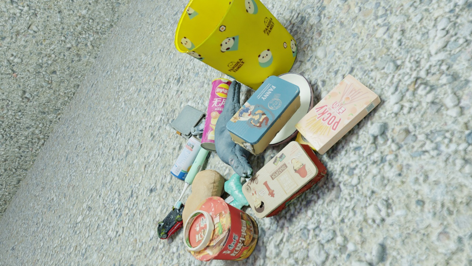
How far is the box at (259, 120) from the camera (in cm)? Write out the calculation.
Endpoints: (289, 82), (238, 144)
True span ~ 17.6 cm
Apparent span = sqrt((289 - 238)**2 + (144 - 82)**2) = 80 px
Focal length ~ 340 px
Depth = focal length * true span / apparent span = 340 * 17.6 / 80 = 74.8 cm
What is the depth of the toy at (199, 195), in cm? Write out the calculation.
Endpoints: (224, 180), (183, 232)
True span ~ 17.3 cm
Apparent span = sqrt((224 - 183)**2 + (232 - 180)**2) = 66 px
Depth = focal length * true span / apparent span = 340 * 17.3 / 66 = 89.1 cm
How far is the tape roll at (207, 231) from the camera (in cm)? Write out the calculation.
Endpoints: (198, 210), (198, 251)
True span ~ 8.9 cm
Apparent span = 251 - 210 = 41 px
Depth = focal length * true span / apparent span = 340 * 8.9 / 41 = 73.8 cm
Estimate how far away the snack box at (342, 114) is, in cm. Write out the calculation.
Endpoints: (302, 143), (364, 85)
True span ~ 17.5 cm
Apparent span = sqrt((364 - 302)**2 + (143 - 85)**2) = 85 px
Depth = focal length * true span / apparent span = 340 * 17.5 / 85 = 70.0 cm
